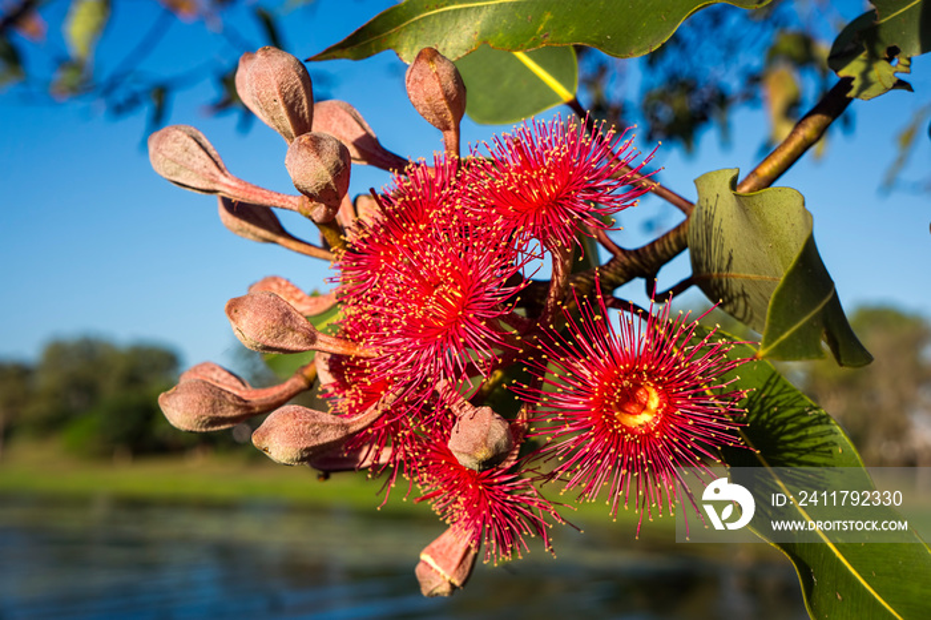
The real width of the seed pod at (x=224, y=398) is roughly 1.2 cm.
The true width of the red flower at (x=635, y=406) is 4.3 cm.
Seen from the camera, the green leaf at (x=768, y=270) lies at a depth of 17.8 cm.
The estimated length of the flower cluster at (x=452, y=319) is 12.0 cm.
